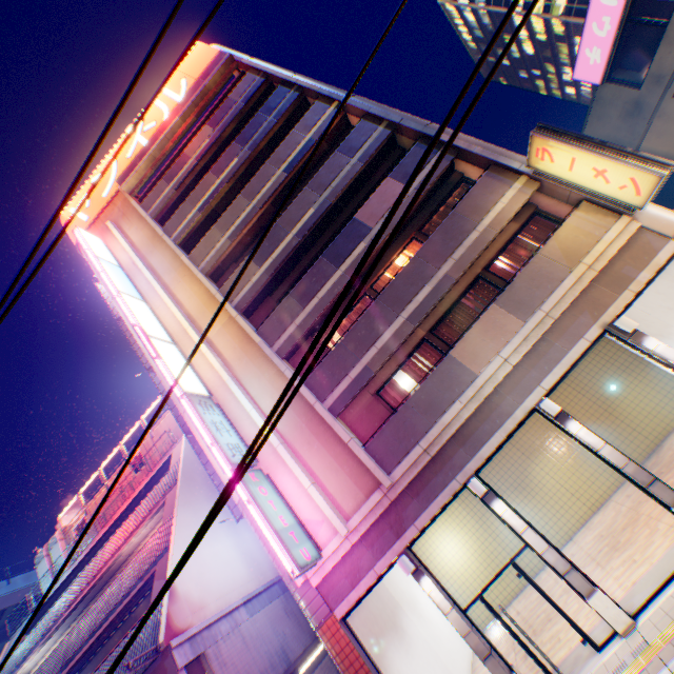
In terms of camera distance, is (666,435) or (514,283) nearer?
(514,283)

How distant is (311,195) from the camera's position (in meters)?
14.5

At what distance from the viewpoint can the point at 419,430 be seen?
10.1 meters

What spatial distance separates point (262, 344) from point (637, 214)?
493 inches

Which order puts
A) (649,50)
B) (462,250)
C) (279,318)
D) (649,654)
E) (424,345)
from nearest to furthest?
1. (649,654)
2. (462,250)
3. (424,345)
4. (279,318)
5. (649,50)

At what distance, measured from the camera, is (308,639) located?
1440 cm

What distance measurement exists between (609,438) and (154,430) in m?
25.5

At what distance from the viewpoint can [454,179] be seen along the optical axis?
13539mm

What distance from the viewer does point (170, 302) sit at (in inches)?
626

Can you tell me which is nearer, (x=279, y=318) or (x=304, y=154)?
(x=279, y=318)

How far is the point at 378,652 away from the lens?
32.0 ft

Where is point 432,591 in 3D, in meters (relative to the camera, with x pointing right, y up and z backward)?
(2.55, -6.80, -9.01)

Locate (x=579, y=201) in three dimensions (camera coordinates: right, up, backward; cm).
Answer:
(738, 412, -1025)

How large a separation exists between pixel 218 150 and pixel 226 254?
24.6 ft

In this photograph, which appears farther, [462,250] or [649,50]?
[649,50]

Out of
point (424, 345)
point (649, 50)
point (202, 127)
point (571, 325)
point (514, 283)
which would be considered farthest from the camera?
point (202, 127)

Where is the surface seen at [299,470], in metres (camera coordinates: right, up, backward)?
(-1.22, -4.36, -11.02)

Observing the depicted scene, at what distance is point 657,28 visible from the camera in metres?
14.0

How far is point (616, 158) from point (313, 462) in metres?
11.9

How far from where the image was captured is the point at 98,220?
2131 centimetres

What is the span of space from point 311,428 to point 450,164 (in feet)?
35.3

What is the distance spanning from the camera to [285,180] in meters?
15.5

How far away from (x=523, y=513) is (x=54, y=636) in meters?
25.3
